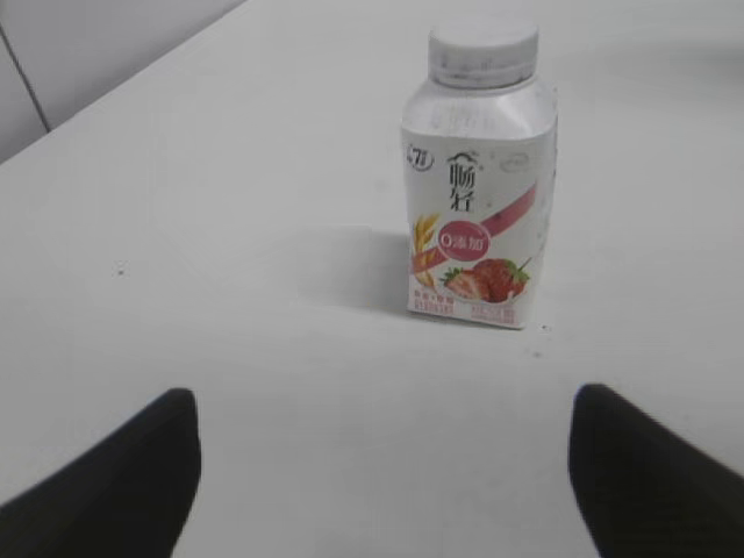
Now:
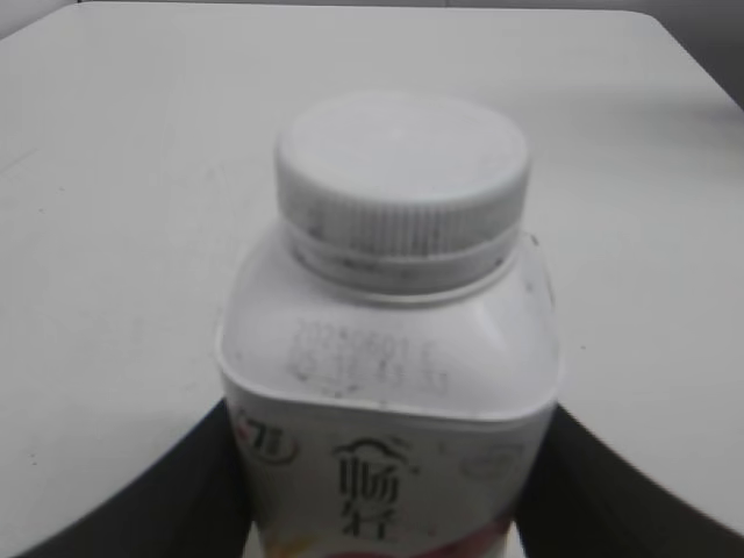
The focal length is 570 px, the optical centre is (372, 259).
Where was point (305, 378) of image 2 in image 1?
[436, 127]
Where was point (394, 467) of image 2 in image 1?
[472, 167]
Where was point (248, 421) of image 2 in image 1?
[413, 149]
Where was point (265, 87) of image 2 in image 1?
[409, 53]
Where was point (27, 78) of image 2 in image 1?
[239, 50]
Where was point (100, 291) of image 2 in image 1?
[307, 173]
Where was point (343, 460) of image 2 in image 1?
[451, 165]
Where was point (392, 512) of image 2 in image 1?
[470, 194]
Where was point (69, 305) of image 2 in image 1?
[290, 179]
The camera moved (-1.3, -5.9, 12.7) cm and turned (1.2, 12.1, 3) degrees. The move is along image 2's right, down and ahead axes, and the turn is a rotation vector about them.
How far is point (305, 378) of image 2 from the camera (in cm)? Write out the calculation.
Match in image 1: (436, 127)
Lens distortion: small
Corrected for the turn = (436, 127) rotated by (-1.2, -12.1, -3) degrees = (309, 140)
Disparity in y = 140 - 378 = -238 px
Pixels from centre = 140 - 259 = -119 px
Depth = (focal length × move down - pixels from centre × move ahead) / disparity = (570 × (-5.9) - (-119) × 12.7) / (-238) = (-3363 - (-1511.3)) / (-238) = -1851.7 / (-238) = 7.8 cm
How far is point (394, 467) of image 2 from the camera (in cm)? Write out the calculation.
Match in image 1: (472, 167)
Lens distortion: small
Corrected for the turn = (472, 167) rotated by (-1.2, -12.1, -3) degrees = (346, 179)
Disparity in y = 179 - 467 = -288 px
Pixels from centre = 179 - 259 = -80 px
Depth = (focal length × move down - pixels from centre × move ahead) / disparity = (570 × (-5.9) - (-80) × 12.7) / (-288) = (-3363 - (-1016)) / (-288) = -2347 / (-288) = 8.1 cm
